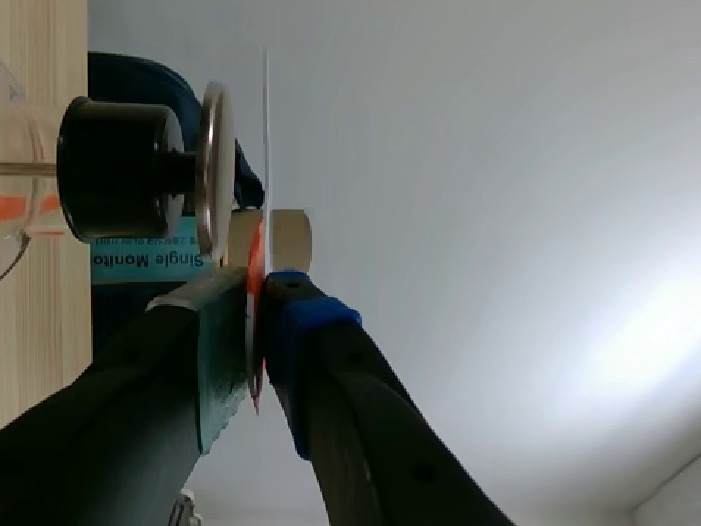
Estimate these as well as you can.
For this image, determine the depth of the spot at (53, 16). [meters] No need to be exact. 0.4
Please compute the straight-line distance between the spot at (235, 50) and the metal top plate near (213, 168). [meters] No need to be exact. 0.8
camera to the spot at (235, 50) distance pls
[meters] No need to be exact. 0.9
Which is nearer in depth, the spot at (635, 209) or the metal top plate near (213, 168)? metal top plate near (213, 168)
